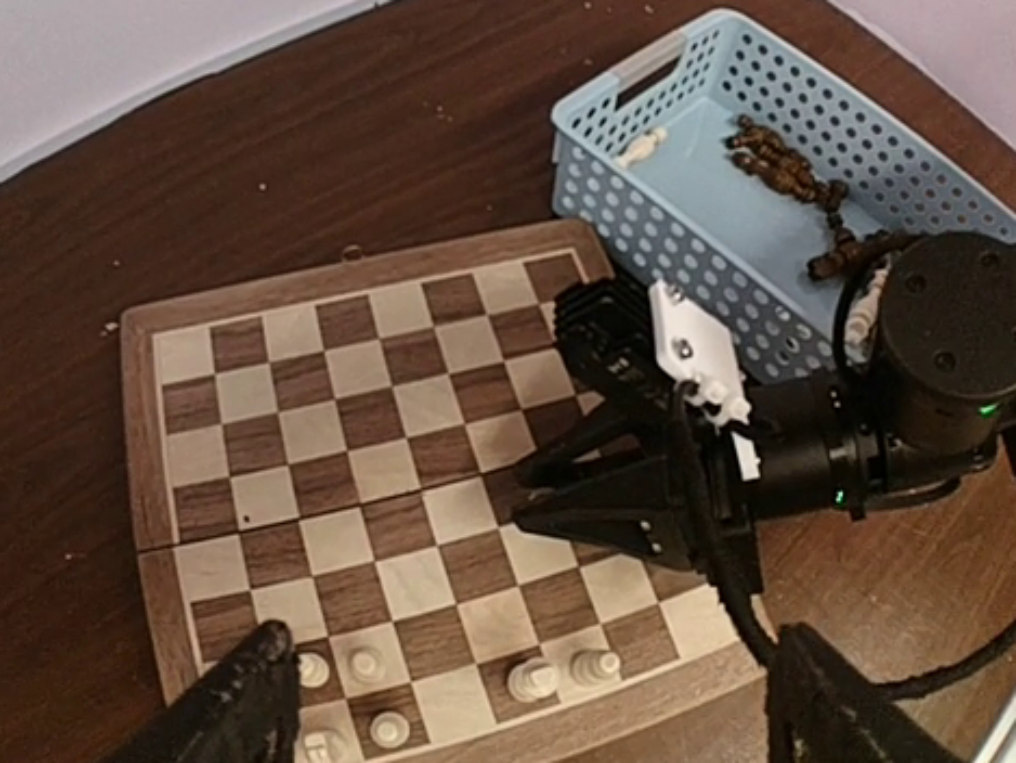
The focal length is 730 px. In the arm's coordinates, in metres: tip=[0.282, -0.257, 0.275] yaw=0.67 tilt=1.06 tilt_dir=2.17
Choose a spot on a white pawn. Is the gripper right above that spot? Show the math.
White pawn: pixel (536, 677)
Where the gripper would land: (474, 721)
Offset right in the image ≈ 0.027 m
Offset up in the image ≈ 0.021 m
Image right, in the arm's axes = (cos(yaw), sin(yaw)) = (cos(0.67), sin(0.67)) = (0.784, 0.621)
Image up, in the arm's axes = (-sin(yaw), cos(yaw)) = (-0.621, 0.784)
Move = offset right * image right + offset up * image up = 0.027 * (0.784, 0.621) + 0.021 * (-0.621, 0.784) = (0.008, 0.033) m
New position = tip + move = (0.282, -0.257) + (0.008, 0.033) = (0.290, -0.224) m
Distance to move = sqrt(0.008^2 + 0.033^2) = 0.034 m
Lined up (within 0.02 m)? 0.034 >= 0.02, so no
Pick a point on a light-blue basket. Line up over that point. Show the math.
Light-blue basket: pixel (679, 217)
Where the gripper would land: (474, 721)
Offset right in the image ≈ 0.097 m
Offset up in the image ≈ 0.246 m
Image right, in the arm's axes = (cos(yaw), sin(yaw)) = (cos(0.67), sin(0.67)) = (0.784, 0.621)
Image up, in the arm's axes = (-sin(yaw), cos(yaw)) = (-0.621, 0.784)
Move = offset right * image right + offset up * image up = 0.097 * (0.784, 0.621) + 0.246 * (-0.621, 0.784) = (-0.077, 0.253) m
New position = tip + move = (0.282, -0.257) + (-0.077, 0.253) = (0.205, -0.004) m
Distance to move = sqrt((-0.077)^2 + 0.253^2) = 0.264 m
Already lined up (within 0.02 m)? 0.264 >= 0.02, so no
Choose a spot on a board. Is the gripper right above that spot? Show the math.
Board: pixel (332, 419)
Where the gripper would land: (474, 721)
Offset right in the image ≈ -0.078 m
Offset up in the image ≈ 0.145 m
Image right, in the arm's axes = (cos(yaw), sin(yaw)) = (cos(0.67), sin(0.67)) = (0.784, 0.621)
Image up, in the arm's axes = (-sin(yaw), cos(yaw)) = (-0.621, 0.784)
Move = offset right * image right + offset up * image up = -0.078 * (0.784, 0.621) + 0.145 * (-0.621, 0.784) = (-0.151, 0.065) m
New position = tip + move = (0.282, -0.257) + (-0.151, 0.065) = (0.131, -0.192) m
Distance to move = sqrt((-0.151)^2 + 0.065^2) = 0.164 m
Lined up (within 0.02 m)? 0.164 >= 0.02, so no
